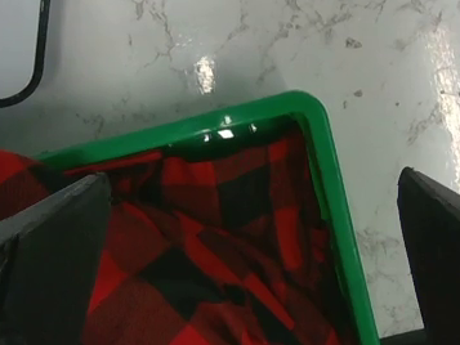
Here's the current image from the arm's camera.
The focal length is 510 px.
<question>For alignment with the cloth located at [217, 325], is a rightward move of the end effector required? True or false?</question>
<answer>false</answer>
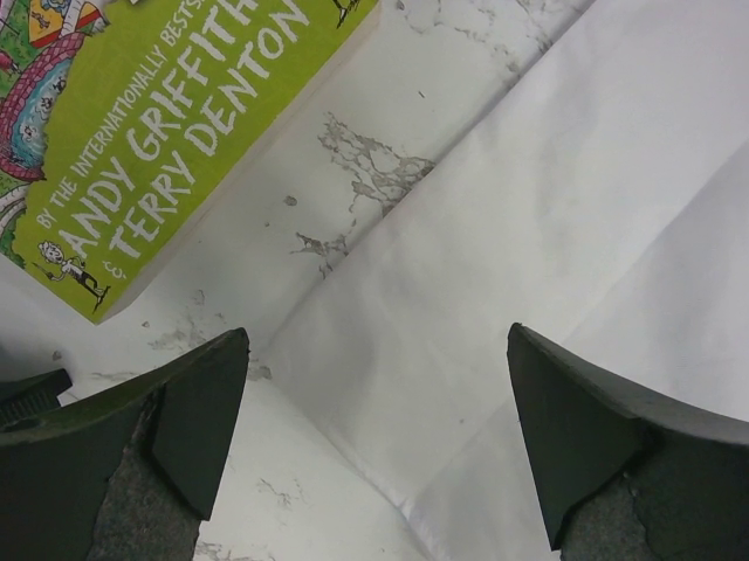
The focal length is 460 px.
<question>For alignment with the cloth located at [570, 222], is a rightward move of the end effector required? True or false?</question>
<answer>true</answer>
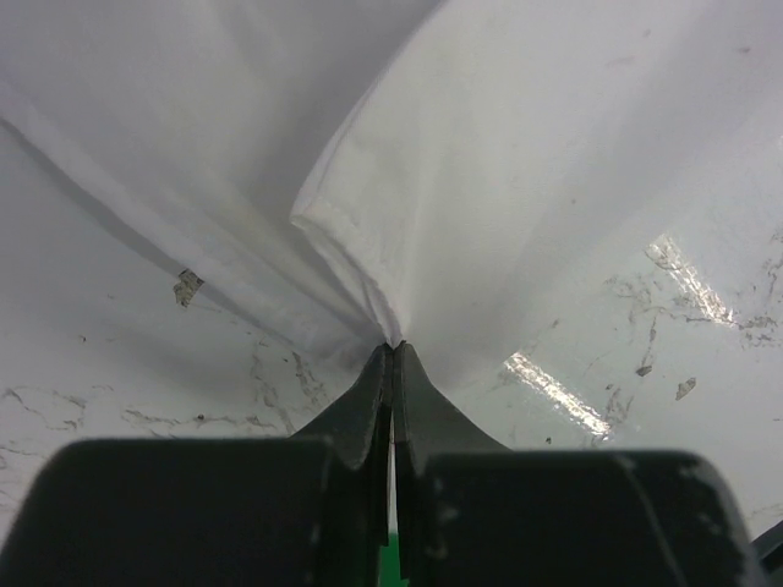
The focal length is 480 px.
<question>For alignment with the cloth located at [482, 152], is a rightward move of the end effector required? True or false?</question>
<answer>true</answer>
